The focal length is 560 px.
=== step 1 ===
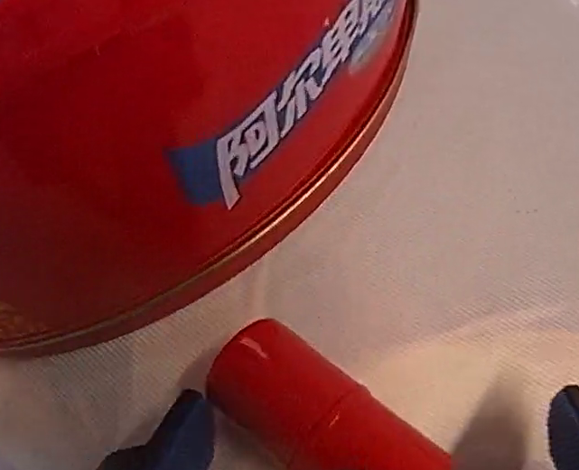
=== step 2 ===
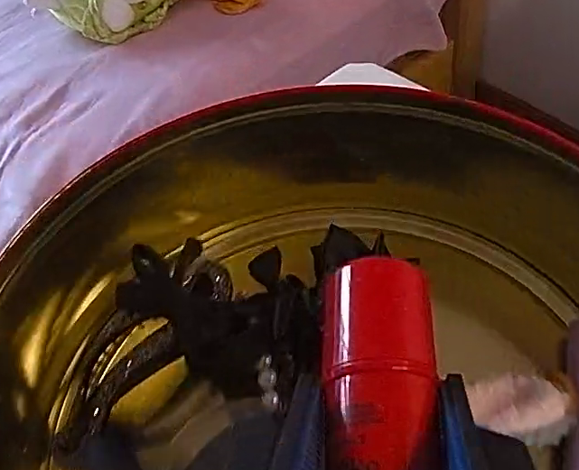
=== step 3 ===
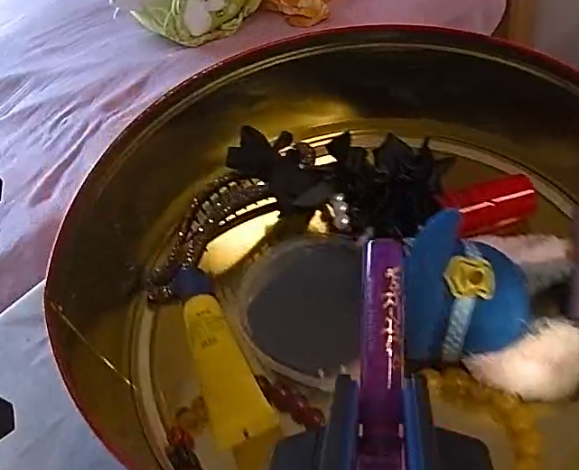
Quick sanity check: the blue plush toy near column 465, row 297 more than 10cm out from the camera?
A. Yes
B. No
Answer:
A
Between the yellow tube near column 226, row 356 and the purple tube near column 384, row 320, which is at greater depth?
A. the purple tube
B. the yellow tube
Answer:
B
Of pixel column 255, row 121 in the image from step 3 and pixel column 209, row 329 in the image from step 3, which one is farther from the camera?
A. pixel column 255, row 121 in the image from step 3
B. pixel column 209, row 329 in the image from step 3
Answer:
A
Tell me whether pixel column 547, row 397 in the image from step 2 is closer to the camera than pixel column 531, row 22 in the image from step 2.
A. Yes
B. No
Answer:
A
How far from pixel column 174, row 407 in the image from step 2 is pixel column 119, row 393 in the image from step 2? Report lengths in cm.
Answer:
2.3cm
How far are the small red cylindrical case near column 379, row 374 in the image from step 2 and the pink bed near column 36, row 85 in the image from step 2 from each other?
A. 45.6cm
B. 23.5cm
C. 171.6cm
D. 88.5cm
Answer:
D
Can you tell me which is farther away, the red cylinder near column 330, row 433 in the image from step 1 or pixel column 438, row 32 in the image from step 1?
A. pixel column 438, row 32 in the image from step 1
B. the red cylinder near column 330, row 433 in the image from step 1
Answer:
A
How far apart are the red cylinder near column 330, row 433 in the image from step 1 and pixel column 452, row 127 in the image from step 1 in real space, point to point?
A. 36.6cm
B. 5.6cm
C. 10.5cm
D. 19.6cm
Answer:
C
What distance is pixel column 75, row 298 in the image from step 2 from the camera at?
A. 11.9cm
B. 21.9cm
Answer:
B
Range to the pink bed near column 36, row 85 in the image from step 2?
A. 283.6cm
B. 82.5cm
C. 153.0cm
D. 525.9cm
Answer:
B
